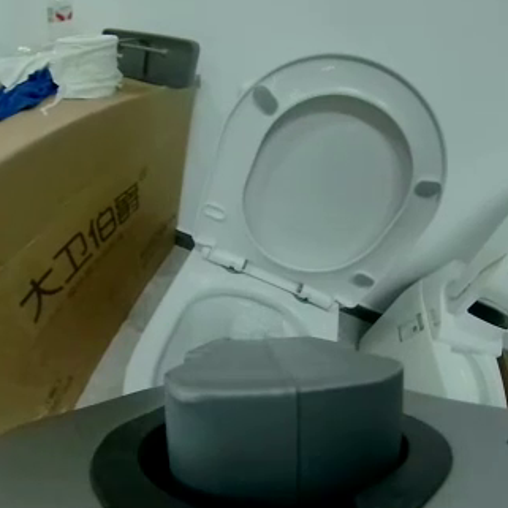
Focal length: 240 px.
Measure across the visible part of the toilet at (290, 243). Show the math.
True size ≈ 34.6 cm
Edge pixels: (201, 208), (379, 279)
Apparent size = sqrt((379 - 201)^2 + (279 - 208)^2) = 192 px
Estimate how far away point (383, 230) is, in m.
0.370
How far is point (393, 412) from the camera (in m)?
0.072
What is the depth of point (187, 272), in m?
0.456
